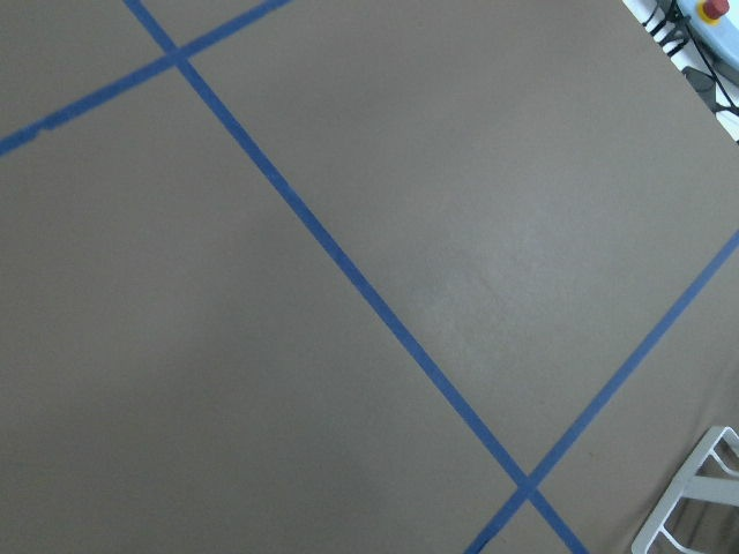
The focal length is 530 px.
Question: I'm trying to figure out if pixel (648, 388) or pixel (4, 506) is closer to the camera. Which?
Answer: pixel (4, 506)

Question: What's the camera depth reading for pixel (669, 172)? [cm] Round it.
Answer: about 49cm

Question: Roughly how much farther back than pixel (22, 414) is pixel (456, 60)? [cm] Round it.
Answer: about 15cm

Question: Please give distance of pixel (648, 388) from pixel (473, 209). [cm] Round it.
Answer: about 20cm

